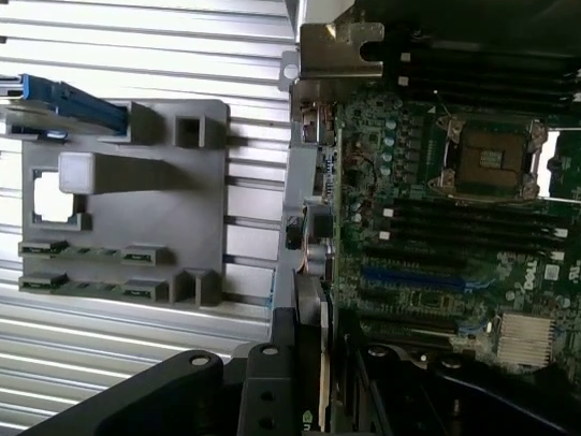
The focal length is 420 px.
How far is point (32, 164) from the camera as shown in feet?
1.425

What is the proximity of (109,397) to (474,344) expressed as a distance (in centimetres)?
37.7

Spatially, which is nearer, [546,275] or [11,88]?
[11,88]

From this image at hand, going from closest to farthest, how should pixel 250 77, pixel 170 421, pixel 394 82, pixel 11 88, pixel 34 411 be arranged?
pixel 170 421 → pixel 11 88 → pixel 394 82 → pixel 250 77 → pixel 34 411

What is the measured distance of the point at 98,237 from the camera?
43.6 centimetres

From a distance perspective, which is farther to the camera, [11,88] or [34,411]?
[34,411]

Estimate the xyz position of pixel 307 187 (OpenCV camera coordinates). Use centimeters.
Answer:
(1.0, -1.8, 24.6)

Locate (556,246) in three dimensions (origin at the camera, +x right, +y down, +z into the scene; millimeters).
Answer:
(236, 25, 376)

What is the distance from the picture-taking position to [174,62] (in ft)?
1.377

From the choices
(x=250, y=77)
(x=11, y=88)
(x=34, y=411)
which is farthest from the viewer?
(x=34, y=411)

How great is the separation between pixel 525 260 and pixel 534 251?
0.034ft

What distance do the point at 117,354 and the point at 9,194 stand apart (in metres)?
0.211

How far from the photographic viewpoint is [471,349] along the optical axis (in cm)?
39.3

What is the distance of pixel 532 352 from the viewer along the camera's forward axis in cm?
38.3

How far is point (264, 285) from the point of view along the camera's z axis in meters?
0.429

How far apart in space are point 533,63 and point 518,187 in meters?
0.108

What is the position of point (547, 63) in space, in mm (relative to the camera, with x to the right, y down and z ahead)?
(222, -133, 365)

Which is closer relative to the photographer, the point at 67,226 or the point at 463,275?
the point at 463,275

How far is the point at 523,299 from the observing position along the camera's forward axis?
0.386 m

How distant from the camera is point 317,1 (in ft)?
0.783

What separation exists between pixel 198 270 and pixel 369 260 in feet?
0.556

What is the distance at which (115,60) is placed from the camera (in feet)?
1.396

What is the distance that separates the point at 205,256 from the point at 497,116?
0.994ft
